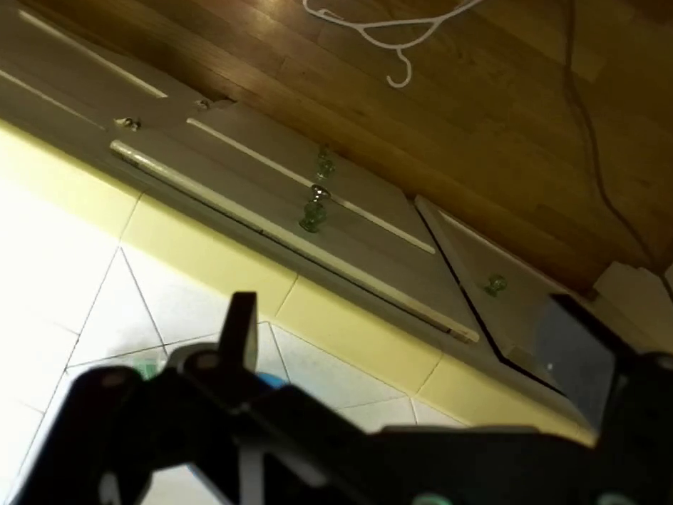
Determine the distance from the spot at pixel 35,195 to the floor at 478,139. I'd say 42.4 inches.
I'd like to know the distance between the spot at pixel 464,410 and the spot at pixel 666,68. Roughly 44.0 inches in a straight line.
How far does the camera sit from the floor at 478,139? About 51.3 inches from the camera.
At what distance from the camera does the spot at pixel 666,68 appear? 49.1 inches from the camera.
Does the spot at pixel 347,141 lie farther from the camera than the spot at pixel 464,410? Yes.
